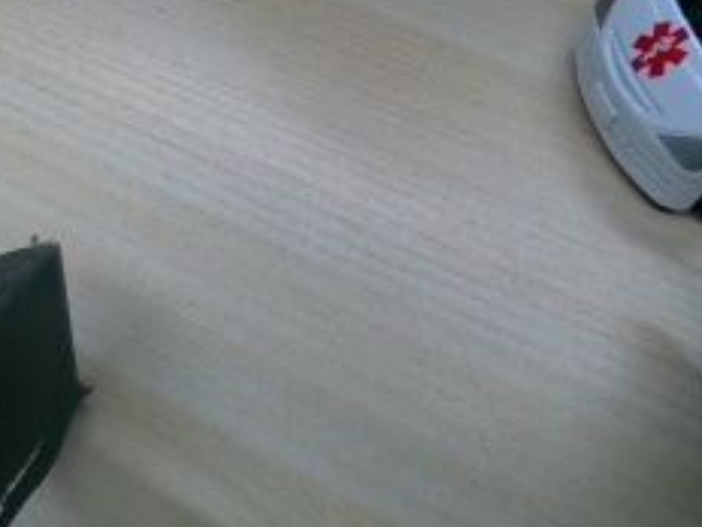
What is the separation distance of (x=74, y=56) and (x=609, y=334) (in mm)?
108

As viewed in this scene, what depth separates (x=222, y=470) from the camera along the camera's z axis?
3.68 inches

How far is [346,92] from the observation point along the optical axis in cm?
12.1

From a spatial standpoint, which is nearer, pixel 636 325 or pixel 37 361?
pixel 37 361

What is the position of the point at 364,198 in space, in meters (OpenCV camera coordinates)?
(0.002, -0.011, 0.112)

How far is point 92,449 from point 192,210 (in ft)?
0.132

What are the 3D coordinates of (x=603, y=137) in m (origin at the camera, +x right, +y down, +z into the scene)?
(0.042, -0.021, 0.111)

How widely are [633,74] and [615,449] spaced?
57 millimetres

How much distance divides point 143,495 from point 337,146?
0.208 feet

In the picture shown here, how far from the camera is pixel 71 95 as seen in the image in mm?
119

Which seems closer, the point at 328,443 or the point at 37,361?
the point at 37,361

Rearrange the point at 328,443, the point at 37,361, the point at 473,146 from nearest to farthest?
the point at 37,361 → the point at 328,443 → the point at 473,146

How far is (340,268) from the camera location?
0.107 m

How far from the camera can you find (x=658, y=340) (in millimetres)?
103

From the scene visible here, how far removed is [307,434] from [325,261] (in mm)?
27

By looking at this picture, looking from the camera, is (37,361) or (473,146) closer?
(37,361)

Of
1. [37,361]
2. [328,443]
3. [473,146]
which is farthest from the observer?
[473,146]

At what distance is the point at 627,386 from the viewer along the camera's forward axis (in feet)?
0.329

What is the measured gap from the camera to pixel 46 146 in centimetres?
11.5

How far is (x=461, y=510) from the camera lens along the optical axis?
9.3cm

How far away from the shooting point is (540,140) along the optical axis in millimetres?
117

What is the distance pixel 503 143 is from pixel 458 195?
0.54 inches

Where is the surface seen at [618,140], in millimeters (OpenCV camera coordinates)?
(44, -20, 108)
